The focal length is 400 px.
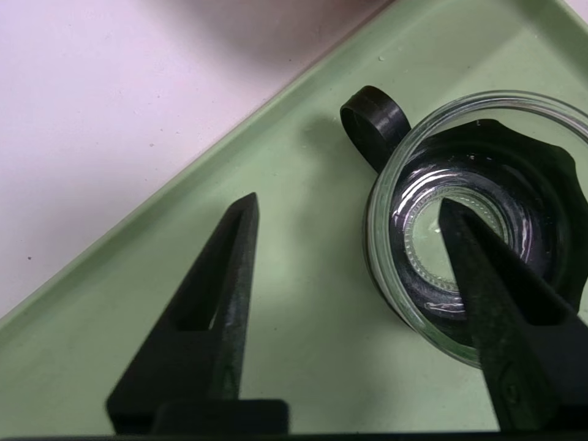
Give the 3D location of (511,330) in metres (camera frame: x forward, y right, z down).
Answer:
(0.083, 0.047, 0.024)

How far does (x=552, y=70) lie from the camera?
6.24 inches

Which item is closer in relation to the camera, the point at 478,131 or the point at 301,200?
the point at 478,131

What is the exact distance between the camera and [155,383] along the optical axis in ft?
0.237

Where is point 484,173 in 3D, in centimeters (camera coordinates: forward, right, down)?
(14.2, 7.1, -1.7)

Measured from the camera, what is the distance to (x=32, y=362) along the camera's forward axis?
158mm

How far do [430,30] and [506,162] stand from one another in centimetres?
6.9

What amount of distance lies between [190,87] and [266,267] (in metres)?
0.083

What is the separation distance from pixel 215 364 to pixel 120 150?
4.86 inches

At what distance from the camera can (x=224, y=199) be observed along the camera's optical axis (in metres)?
0.160

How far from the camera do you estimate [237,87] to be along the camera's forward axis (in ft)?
0.554

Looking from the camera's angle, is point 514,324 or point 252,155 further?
point 252,155

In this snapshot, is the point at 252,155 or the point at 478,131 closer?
the point at 478,131

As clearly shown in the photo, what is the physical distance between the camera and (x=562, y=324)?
79 mm

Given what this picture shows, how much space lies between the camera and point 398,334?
0.487 ft

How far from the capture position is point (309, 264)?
0.155m

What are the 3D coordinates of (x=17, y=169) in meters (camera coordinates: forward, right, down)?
(0.172, -0.116, -0.021)

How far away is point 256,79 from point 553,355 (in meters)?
0.145

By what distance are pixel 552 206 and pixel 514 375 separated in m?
0.077

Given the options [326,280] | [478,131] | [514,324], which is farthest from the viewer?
[326,280]

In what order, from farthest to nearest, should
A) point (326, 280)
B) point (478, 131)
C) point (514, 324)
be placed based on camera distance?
1. point (326, 280)
2. point (478, 131)
3. point (514, 324)

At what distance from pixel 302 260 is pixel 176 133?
0.246 feet

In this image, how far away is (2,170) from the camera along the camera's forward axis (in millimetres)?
172
